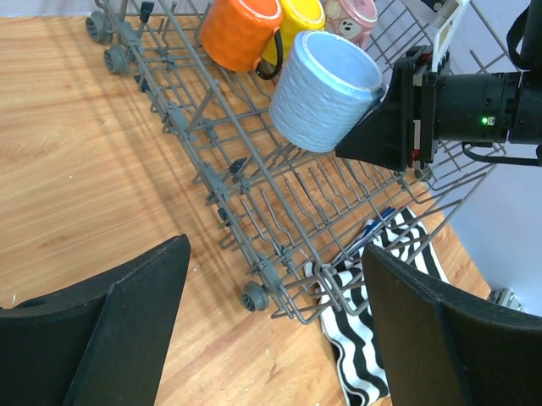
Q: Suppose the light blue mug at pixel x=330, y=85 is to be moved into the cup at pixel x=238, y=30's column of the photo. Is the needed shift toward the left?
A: yes
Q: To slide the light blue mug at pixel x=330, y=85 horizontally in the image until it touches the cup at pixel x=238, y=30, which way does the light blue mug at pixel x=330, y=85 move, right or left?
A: left
